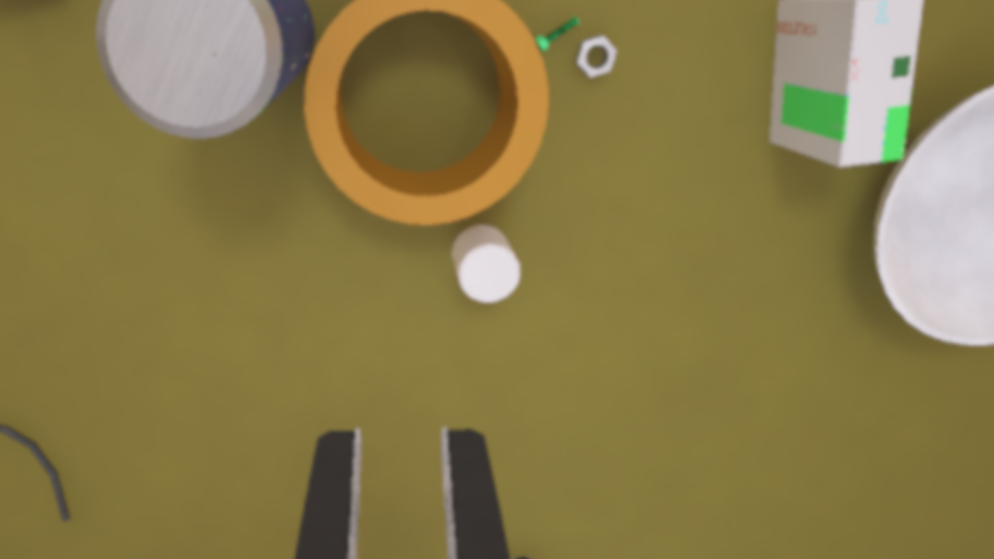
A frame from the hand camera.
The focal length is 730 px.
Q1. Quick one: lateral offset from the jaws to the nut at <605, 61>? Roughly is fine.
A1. 10 centimeters right.

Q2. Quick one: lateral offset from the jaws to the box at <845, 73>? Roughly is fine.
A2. 18 centimeters right.

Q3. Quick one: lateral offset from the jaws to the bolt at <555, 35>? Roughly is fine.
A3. 7 centimeters right.

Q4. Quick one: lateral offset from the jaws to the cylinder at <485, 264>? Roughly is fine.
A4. 4 centimeters right.

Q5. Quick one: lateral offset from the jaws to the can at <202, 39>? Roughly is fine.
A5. 6 centimeters left.

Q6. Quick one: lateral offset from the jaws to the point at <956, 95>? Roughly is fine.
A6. 28 centimeters right.

